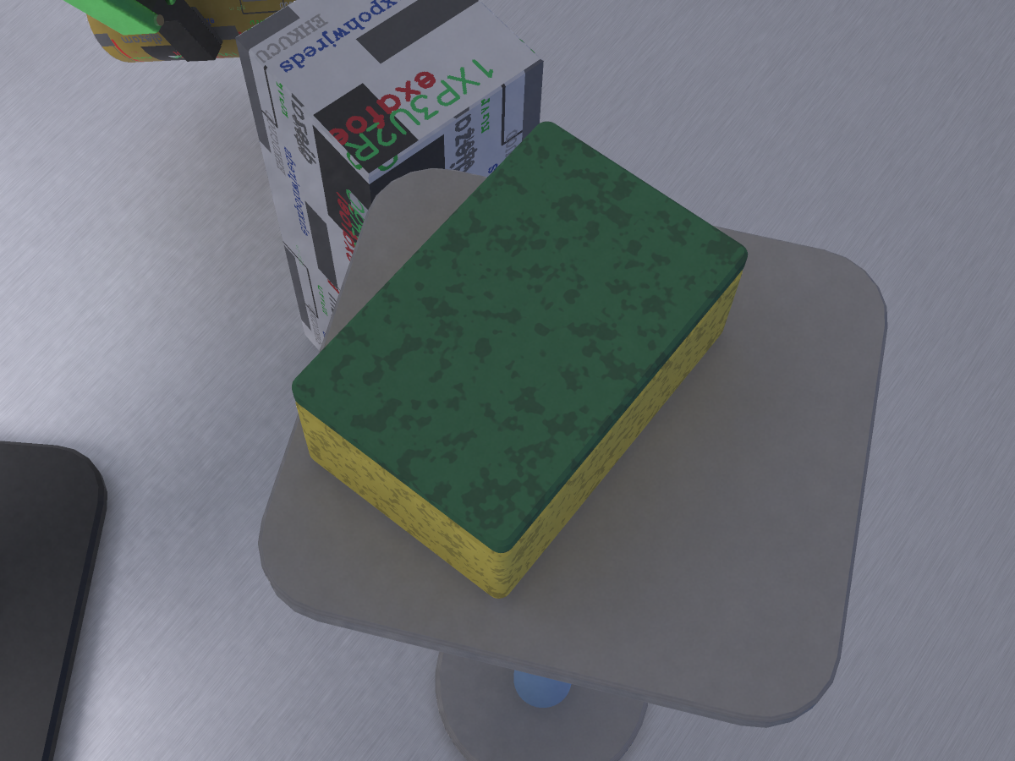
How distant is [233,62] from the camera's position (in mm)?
716

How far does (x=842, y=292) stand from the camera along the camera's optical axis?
14.13 inches

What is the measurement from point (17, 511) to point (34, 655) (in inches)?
2.52

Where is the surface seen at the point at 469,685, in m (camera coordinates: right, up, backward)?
(-0.015, -0.123, -0.571)

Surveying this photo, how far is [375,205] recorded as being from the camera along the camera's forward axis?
0.368 m

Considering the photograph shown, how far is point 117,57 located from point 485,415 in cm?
42.3

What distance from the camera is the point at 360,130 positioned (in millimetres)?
444

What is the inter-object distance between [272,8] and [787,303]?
316mm

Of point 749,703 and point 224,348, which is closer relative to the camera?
point 749,703

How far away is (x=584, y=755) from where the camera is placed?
0.559m

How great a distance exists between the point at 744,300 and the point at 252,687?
0.311 metres

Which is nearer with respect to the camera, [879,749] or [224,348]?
[879,749]

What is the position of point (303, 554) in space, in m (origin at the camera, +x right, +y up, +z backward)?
(-0.047, -0.040, -0.326)

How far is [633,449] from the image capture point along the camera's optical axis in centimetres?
33.9

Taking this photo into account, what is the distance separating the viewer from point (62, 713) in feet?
1.861

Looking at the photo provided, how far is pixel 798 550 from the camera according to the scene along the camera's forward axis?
1.077 feet
